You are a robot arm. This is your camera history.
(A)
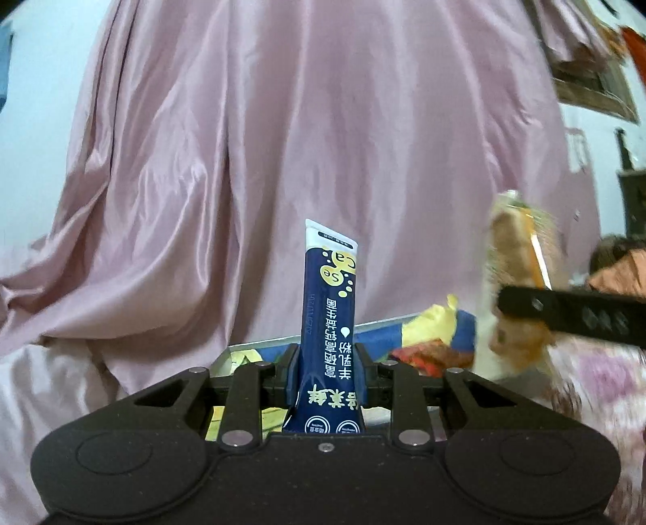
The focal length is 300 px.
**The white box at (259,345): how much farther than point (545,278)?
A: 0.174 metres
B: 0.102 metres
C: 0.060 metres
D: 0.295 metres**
D

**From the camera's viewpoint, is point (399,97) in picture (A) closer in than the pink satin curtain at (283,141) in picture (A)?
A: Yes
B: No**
A

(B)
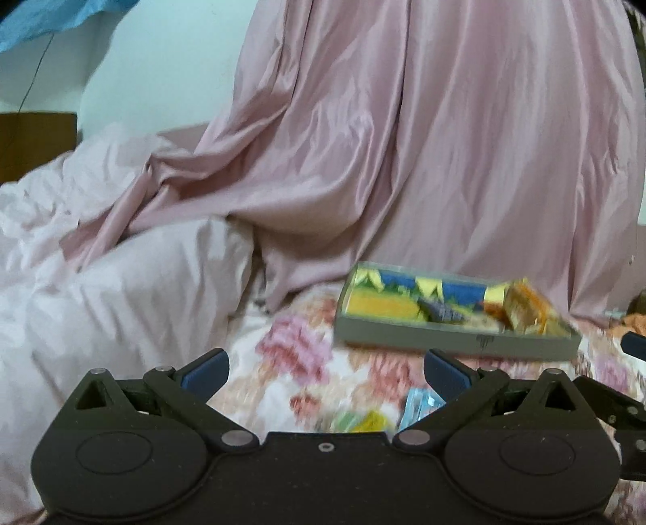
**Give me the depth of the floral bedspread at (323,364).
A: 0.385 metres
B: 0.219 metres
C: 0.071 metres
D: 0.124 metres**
A

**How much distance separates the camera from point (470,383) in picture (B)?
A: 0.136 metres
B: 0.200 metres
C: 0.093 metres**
C

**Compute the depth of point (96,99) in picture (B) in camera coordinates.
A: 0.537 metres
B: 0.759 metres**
B

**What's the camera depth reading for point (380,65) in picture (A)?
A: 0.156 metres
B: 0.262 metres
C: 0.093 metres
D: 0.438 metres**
D

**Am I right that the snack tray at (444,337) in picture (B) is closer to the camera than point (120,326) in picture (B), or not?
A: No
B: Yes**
A

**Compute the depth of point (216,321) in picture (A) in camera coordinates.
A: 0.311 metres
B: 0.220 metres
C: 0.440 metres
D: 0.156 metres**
C

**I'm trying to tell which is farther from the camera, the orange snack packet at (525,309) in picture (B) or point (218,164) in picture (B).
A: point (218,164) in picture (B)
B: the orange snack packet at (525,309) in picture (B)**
A

